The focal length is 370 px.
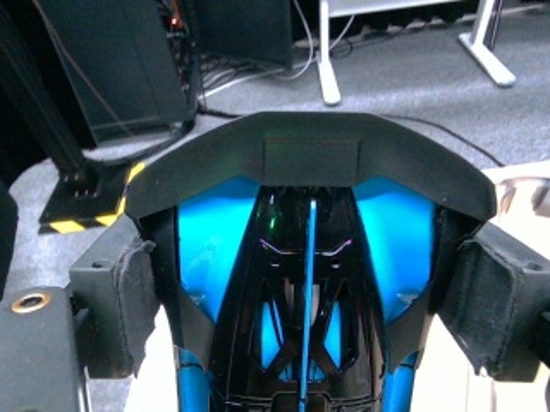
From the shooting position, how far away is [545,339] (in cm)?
6.8

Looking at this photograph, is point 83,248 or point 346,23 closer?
point 83,248

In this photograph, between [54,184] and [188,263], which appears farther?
[54,184]

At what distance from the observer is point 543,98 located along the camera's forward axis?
148.3 centimetres

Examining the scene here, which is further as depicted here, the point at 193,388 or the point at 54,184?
the point at 54,184

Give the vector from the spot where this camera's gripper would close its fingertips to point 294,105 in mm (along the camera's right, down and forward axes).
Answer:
(82, -464, 1586)

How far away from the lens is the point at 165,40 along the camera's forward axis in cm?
138.4

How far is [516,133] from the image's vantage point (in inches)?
53.73

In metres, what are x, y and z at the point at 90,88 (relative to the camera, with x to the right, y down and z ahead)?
(-0.714, -0.455, 1.412)

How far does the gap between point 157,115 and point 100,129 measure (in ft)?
0.797

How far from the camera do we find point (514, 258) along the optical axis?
0.236 feet

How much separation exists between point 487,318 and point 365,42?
2176 mm

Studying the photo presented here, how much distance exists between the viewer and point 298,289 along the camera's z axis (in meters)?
0.079

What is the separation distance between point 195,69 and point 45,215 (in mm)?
1010

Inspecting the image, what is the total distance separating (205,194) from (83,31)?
4.892ft

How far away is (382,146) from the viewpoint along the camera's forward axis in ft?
0.223

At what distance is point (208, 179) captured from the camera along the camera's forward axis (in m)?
0.069

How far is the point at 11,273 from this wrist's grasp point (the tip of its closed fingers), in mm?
1413

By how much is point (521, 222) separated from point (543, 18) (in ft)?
7.124

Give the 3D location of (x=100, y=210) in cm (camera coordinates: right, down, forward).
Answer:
(-63.9, 1.6, 134.1)

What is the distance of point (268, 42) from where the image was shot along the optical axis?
171.2 cm

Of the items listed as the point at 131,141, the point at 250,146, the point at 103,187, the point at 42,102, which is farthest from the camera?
the point at 131,141

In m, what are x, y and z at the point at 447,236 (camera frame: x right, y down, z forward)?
(0.036, 0.006, 0.079)

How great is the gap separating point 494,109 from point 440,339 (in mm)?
1462

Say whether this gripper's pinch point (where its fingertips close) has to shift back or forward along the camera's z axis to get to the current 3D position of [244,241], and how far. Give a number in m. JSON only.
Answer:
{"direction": "back", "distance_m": 0.037}

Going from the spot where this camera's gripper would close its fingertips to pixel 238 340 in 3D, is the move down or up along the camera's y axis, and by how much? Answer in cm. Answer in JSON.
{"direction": "down", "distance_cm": 2.1}

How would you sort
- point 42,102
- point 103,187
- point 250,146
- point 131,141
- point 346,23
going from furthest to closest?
point 346,23 → point 131,141 → point 103,187 → point 42,102 → point 250,146
